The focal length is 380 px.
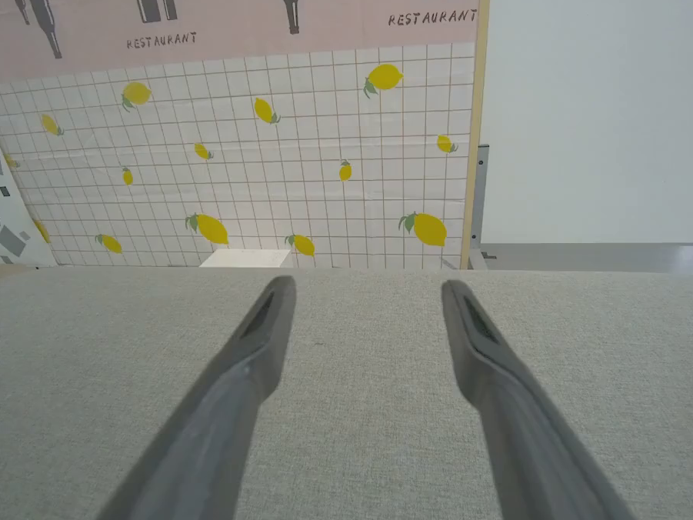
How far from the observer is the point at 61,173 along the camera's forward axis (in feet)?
3.491

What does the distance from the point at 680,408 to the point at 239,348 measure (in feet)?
1.041

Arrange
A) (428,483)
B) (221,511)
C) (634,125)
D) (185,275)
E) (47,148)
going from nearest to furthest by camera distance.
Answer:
1. (221,511)
2. (428,483)
3. (185,275)
4. (634,125)
5. (47,148)

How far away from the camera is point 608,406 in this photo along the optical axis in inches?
10.22

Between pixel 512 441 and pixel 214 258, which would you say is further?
pixel 214 258

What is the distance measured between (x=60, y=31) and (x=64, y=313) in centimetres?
81.6

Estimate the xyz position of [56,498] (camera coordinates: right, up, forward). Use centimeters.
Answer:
(-18.2, -14.9, 23.5)

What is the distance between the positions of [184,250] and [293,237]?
342 millimetres

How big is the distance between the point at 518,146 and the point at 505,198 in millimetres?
145

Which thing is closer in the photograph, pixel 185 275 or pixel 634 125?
pixel 185 275

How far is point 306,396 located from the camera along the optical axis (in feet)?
0.951

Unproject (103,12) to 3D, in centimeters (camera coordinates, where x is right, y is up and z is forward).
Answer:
(-54.7, 55.7, 83.4)

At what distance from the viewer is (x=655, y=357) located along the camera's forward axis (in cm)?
29.7

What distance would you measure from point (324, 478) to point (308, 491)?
1.2 centimetres

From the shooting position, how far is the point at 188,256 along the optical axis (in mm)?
1129

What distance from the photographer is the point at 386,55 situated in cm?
79.0

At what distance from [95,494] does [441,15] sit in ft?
2.891

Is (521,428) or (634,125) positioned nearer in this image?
(521,428)

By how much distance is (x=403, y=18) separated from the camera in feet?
2.469

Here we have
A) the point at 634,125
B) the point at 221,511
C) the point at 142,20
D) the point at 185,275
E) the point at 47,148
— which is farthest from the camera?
the point at 47,148

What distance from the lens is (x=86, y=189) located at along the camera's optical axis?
42.35 inches

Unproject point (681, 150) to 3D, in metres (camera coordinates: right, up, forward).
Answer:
(0.864, 0.282, 0.930)

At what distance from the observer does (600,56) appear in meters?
0.867
